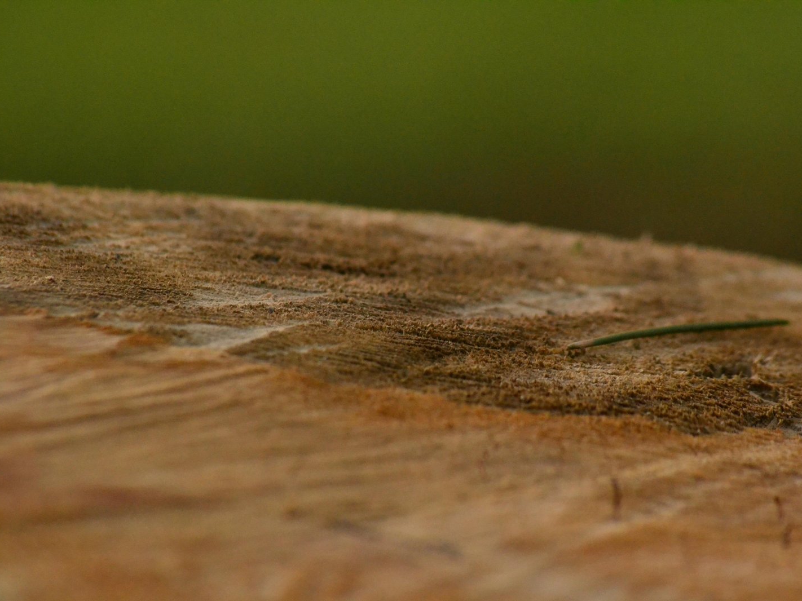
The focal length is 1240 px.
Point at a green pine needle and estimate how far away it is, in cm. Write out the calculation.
Position in the image: (677, 330)
Edge pixels: (568, 347), (785, 319)
Size in pixels = √((785 - 568)² + (347 - 319)²) = 219 px
Physical size ≈ 1.8 cm
Distance = focal length · physical size / size in pixels = 1240 · 1.8 / 219 = 10.2 cm
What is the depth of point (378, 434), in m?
0.077
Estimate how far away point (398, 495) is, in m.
0.073
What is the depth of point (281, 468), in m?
0.073
